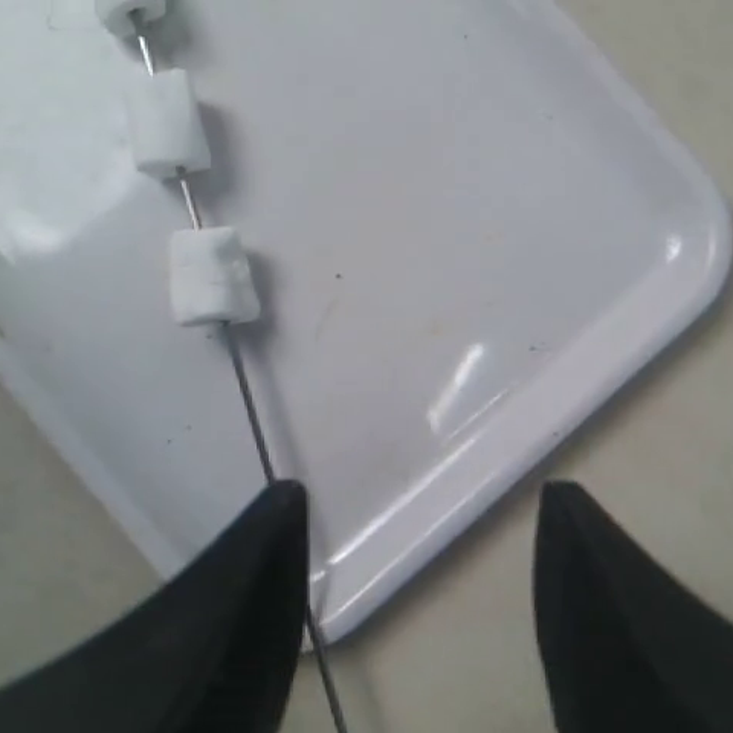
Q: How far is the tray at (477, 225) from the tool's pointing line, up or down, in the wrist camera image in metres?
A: You need 0.023 meters up.
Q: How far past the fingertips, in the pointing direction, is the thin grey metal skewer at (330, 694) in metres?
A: Around 0.060 meters forward.
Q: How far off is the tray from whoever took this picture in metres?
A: About 0.230 meters.
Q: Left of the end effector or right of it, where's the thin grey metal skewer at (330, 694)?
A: Confirmed: left.
